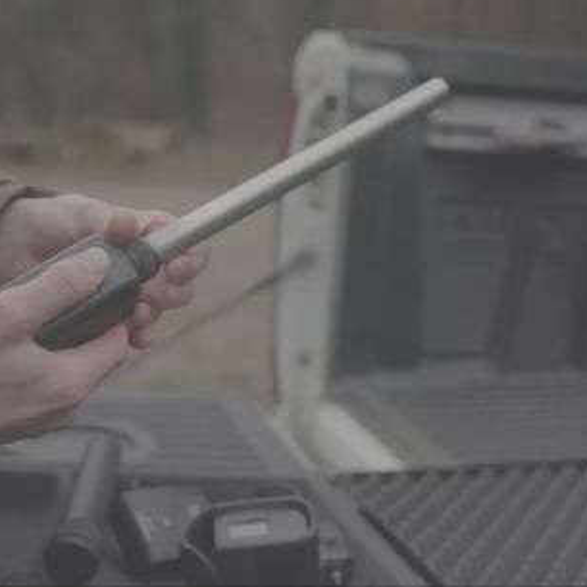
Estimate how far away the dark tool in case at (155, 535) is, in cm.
149.3
